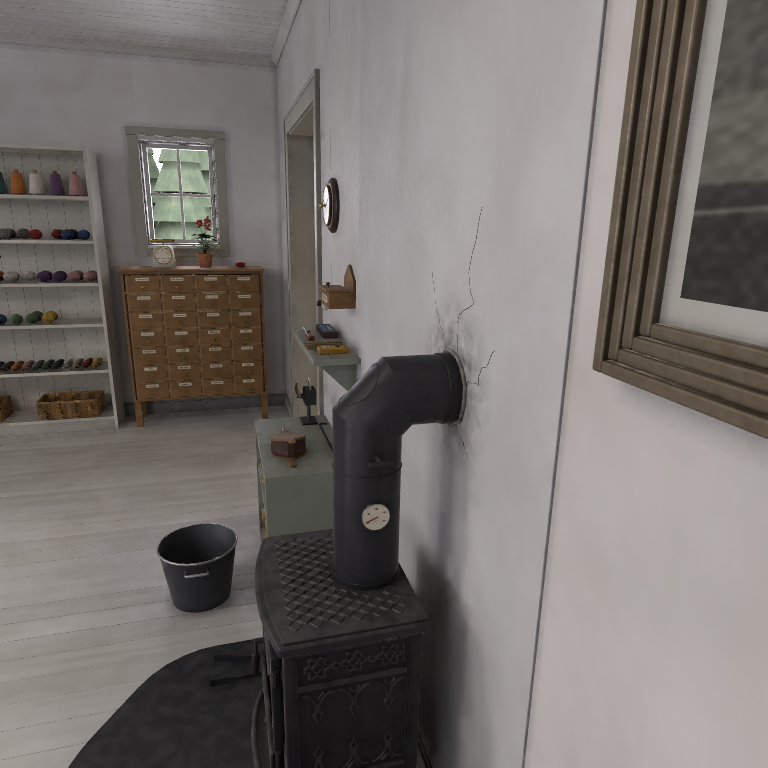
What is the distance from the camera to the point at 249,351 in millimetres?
4256

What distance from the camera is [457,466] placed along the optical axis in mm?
1207

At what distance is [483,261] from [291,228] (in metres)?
2.992

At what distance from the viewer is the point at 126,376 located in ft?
14.387

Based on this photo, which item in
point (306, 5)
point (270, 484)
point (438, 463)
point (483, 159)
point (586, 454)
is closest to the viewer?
point (586, 454)

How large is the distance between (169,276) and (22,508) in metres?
1.761

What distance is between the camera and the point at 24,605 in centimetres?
224.8

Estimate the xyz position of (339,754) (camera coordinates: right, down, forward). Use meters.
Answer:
(-0.092, 0.762, 1.166)

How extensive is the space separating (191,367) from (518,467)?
3628 millimetres

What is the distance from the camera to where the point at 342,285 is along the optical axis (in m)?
2.290

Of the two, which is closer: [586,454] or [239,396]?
[586,454]

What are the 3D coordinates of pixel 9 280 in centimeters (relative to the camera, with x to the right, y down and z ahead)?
(-249.1, -68.8, 376.9)

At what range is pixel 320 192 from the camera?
263.6 centimetres

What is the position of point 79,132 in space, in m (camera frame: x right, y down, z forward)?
(-2.085, -1.722, 3.880)

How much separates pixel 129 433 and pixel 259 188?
2.048 meters

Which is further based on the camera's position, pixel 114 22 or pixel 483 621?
pixel 114 22

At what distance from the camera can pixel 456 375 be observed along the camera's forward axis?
114.4cm

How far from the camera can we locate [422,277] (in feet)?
4.432

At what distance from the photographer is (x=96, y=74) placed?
381.9cm

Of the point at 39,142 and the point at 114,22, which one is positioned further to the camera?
the point at 39,142

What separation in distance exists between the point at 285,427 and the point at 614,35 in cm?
207.7

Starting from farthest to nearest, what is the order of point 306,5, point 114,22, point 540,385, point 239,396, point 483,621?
point 239,396, point 114,22, point 306,5, point 483,621, point 540,385

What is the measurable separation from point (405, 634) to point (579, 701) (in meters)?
0.379
